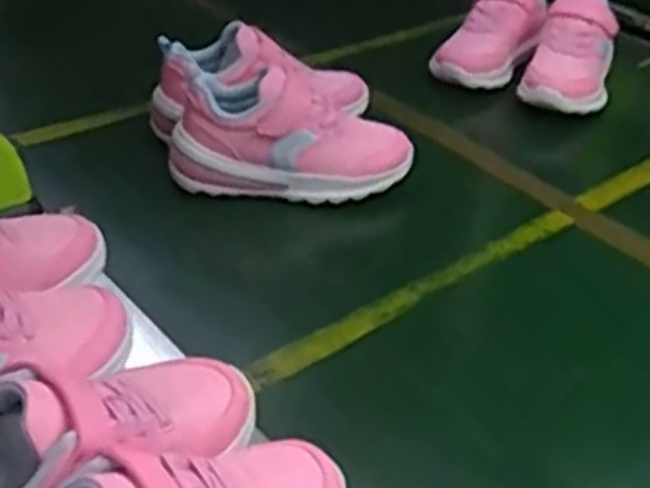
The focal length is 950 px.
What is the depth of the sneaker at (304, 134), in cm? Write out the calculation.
Edges: (165, 140), (413, 160)
Real span parallel to the image plane ≈ 20.4 cm
Span in the image = √((413 - 165)² + (160 - 140)²) = 249 px
Distance from the camera = focal length × real span / span in the image = 950 × 20.4 / 249 = 77.8 cm
